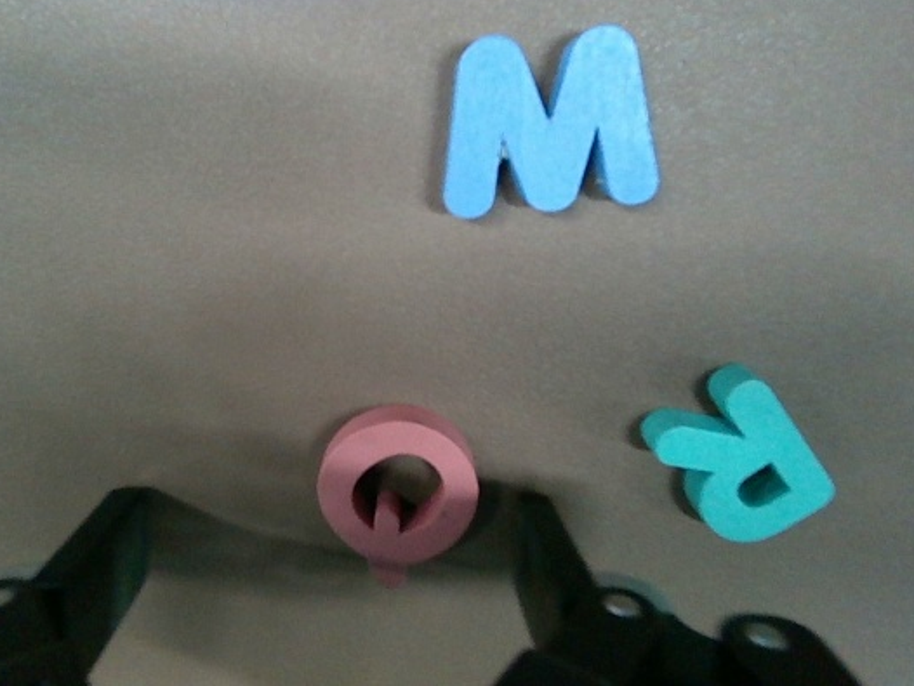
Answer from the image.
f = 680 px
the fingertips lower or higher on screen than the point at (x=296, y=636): higher
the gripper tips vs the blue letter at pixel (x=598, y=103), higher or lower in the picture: lower
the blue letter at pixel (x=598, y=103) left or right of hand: right
